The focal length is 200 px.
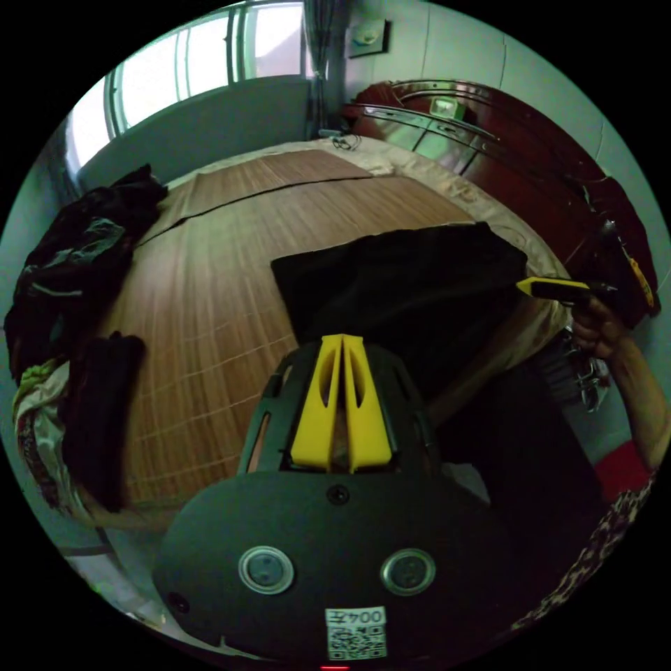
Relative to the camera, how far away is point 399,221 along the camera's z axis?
584mm

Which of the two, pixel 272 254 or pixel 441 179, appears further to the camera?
pixel 441 179

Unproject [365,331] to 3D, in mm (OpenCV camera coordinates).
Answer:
(51, -17, 352)

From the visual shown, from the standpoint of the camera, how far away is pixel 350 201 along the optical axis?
63.3cm

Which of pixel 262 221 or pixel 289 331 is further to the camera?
pixel 262 221

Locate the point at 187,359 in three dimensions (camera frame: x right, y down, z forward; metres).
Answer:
(-0.305, 0.037, 0.335)

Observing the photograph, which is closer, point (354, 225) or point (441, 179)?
point (354, 225)

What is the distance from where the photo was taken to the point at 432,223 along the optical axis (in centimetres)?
60.2

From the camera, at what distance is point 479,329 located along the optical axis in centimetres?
36.2

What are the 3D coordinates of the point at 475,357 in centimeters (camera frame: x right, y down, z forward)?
(28.4, 3.3, 34.7)

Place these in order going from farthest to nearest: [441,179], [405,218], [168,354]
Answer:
[441,179]
[405,218]
[168,354]

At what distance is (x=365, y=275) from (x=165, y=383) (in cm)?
48.3

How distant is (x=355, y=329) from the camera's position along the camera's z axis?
1.157 ft

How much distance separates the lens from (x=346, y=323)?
361mm

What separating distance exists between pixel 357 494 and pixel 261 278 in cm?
47.8

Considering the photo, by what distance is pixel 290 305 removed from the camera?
0.395 m

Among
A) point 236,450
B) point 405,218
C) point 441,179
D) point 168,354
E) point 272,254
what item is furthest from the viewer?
point 441,179

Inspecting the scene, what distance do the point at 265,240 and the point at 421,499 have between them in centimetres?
62.0

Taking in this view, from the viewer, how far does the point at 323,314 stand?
0.376m

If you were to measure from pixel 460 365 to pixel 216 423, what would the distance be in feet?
1.504

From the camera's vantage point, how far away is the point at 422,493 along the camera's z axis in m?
0.045

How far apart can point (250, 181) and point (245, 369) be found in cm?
97.9

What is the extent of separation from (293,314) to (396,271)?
248mm
